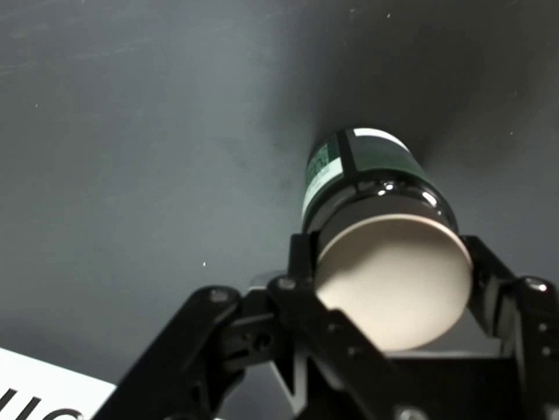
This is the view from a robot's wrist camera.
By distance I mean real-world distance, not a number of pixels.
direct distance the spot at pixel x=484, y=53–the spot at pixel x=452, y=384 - 19 centimetres.
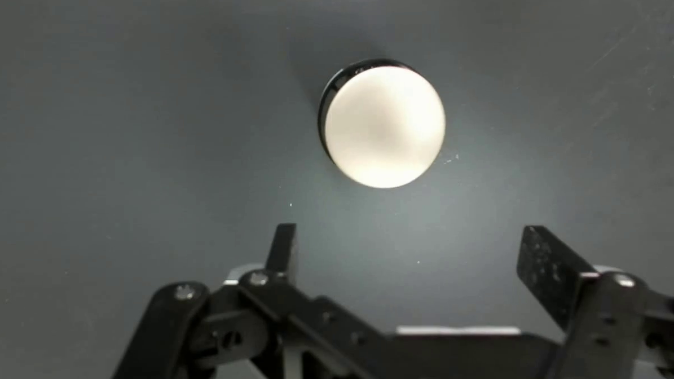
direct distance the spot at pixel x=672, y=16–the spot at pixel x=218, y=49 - 31 centimetres.
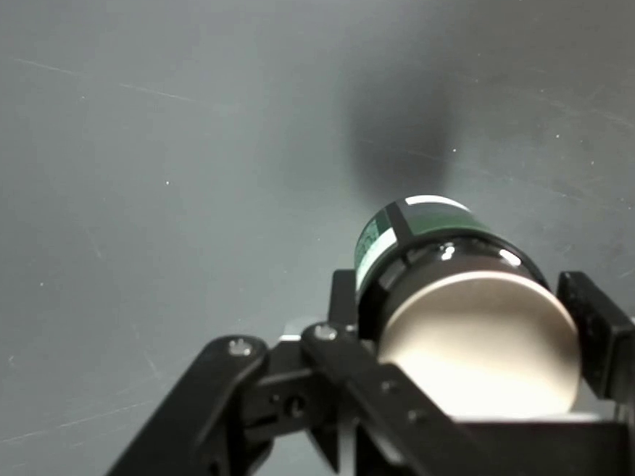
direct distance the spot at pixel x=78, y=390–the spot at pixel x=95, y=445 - 4 centimetres.
